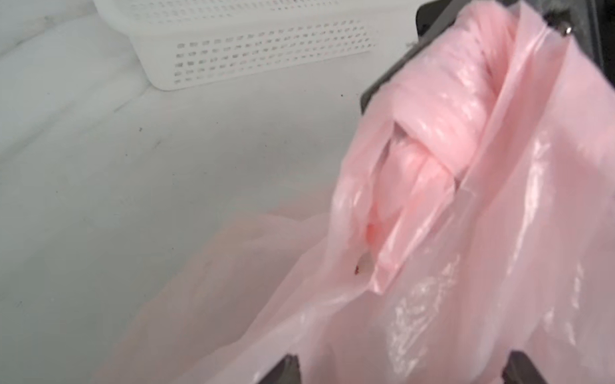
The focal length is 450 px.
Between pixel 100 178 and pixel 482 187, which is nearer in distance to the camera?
pixel 482 187

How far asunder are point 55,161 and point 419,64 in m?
0.379

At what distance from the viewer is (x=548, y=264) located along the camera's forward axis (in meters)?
0.092

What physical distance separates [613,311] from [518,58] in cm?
5.8

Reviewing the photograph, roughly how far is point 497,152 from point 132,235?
13.25 inches

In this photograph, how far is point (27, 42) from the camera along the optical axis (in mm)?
456

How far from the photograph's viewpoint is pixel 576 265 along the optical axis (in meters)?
0.093

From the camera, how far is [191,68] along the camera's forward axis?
0.440 metres

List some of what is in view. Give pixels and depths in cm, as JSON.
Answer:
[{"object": "knot", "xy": [422, 131], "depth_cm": 8.6}]

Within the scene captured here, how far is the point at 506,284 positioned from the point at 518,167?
0.88 inches

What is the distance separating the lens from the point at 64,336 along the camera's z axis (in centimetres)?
33.9

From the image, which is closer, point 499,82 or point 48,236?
point 499,82

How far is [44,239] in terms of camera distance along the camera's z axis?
0.367m

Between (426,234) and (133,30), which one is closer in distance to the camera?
(426,234)

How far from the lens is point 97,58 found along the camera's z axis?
46.2cm

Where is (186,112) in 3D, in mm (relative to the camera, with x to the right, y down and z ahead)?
(-111, -74, 450)

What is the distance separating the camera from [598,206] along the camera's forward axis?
87 mm

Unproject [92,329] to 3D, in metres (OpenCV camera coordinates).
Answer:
(-0.137, 0.081, 0.343)
